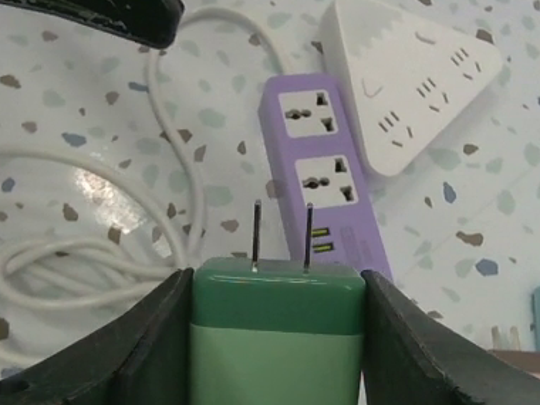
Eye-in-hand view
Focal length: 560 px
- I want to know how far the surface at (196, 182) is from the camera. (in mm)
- roughly 354 mm
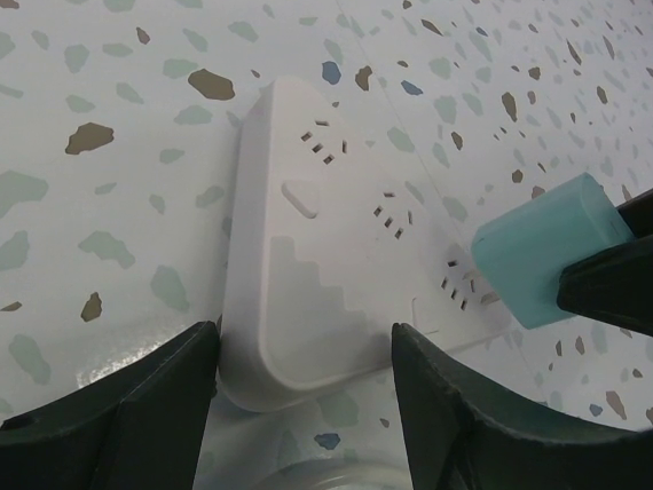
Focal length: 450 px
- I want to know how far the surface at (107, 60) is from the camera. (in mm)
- roughly 189 mm
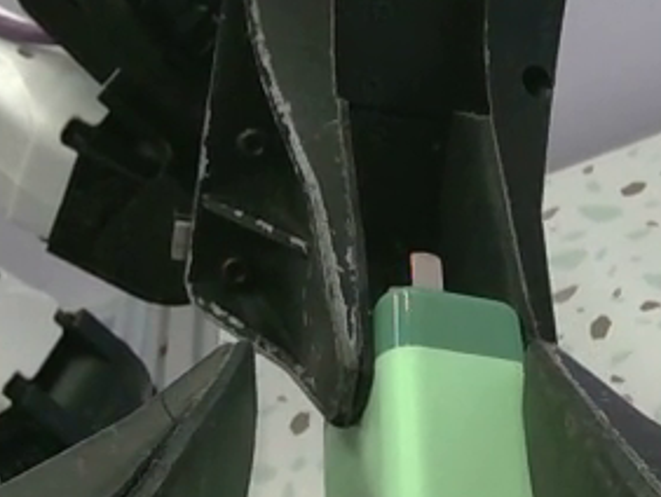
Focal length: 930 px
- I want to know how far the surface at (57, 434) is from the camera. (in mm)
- roughly 436 mm
